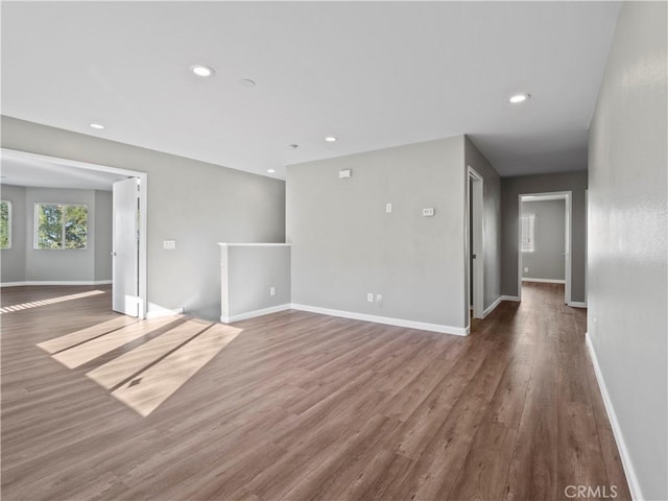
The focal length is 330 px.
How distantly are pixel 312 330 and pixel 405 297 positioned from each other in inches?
53.6

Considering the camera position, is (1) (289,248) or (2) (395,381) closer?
(2) (395,381)

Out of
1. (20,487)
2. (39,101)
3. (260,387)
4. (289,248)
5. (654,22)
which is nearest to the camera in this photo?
(654,22)

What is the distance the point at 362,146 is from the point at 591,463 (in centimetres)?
406

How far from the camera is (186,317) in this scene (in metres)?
5.07

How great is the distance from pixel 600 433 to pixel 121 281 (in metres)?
6.04

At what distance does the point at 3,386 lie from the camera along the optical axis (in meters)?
2.64

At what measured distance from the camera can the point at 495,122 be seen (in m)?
3.75

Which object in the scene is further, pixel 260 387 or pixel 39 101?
pixel 39 101

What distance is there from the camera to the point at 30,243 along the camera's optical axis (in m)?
8.65

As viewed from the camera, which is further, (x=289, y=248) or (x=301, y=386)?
(x=289, y=248)

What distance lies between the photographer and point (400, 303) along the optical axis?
15.2 feet

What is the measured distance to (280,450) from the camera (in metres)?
1.85

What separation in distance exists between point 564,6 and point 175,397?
11.8 feet

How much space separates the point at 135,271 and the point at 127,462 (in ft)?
12.5

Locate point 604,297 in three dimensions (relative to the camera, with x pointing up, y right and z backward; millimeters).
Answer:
(-375, 2139, -2602)

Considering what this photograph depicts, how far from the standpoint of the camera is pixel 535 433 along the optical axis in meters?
2.02

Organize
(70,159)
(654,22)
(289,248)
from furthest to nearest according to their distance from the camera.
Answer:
(289,248)
(70,159)
(654,22)

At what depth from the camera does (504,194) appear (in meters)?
7.06

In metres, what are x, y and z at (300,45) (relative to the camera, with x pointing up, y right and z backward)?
(1.45, -0.24, -2.33)

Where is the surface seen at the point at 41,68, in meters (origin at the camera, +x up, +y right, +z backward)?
(1.46, -2.34, -2.64)

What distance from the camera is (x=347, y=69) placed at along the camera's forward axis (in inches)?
104

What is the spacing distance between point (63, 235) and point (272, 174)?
6.39m
